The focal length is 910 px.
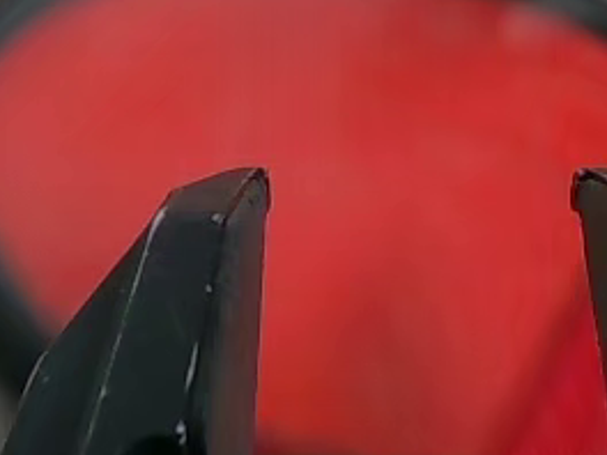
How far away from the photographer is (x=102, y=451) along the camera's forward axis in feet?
0.208

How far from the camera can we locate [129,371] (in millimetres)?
68

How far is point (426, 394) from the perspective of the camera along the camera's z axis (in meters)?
0.147

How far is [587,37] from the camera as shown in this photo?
0.738 ft

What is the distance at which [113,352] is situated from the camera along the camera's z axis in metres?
0.069

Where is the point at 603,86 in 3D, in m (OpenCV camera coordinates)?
(0.073, -0.034, 0.215)

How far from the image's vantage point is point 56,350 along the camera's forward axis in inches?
2.84

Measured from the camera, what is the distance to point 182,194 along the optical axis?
8.8cm

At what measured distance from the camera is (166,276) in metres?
0.075

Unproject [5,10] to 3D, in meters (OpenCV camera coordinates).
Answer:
(-0.067, -0.049, 0.205)

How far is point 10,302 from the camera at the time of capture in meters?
0.145
